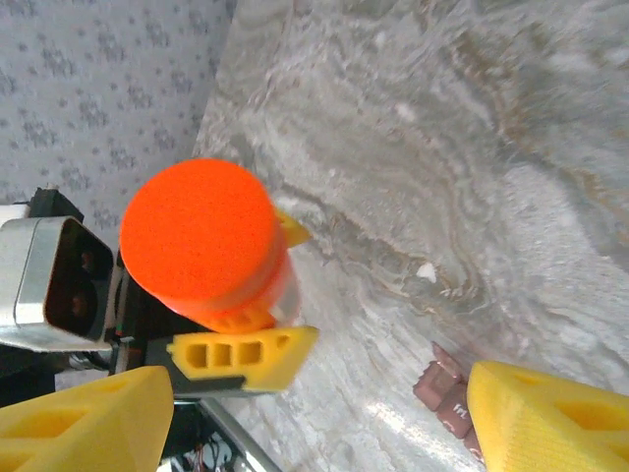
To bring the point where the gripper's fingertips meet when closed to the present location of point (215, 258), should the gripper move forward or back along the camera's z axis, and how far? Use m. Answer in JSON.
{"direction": "forward", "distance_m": 0.028}

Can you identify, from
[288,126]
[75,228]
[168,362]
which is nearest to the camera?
[75,228]

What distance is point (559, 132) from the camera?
1.057 ft

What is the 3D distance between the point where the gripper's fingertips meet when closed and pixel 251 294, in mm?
47

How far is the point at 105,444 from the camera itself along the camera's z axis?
0.219 ft

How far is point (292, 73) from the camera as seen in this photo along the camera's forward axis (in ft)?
1.860

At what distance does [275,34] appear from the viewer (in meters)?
0.610

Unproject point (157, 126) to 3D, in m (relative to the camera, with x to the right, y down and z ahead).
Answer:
(-0.303, -0.211, 0.732)

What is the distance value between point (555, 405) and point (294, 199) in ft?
1.532

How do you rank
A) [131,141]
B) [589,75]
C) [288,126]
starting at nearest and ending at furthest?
[589,75], [288,126], [131,141]

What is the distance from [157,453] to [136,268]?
0.179 ft

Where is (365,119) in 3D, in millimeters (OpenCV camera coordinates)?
(59, -141, 463)

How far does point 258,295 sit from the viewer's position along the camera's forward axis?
13.7cm

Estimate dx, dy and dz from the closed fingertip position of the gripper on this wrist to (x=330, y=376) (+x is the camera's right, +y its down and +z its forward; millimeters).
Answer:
(16, 125, 346)

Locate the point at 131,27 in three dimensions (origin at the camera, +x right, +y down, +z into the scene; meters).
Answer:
(-0.319, -0.362, 0.657)

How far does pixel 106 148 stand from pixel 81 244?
619 mm

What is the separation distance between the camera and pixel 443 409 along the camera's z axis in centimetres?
32.8

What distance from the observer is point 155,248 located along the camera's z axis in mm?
121

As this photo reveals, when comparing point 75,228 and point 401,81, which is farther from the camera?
point 401,81

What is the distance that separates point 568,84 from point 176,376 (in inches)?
14.57

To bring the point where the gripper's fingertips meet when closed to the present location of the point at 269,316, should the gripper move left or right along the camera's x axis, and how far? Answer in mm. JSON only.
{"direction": "left", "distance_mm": 20}

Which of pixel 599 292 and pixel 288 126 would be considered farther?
pixel 288 126

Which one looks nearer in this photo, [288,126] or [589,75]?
[589,75]

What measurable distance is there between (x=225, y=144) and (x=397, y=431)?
1.661 ft

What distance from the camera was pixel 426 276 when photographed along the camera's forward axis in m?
0.382

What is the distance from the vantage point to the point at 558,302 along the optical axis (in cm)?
30.4

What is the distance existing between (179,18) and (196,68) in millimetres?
89
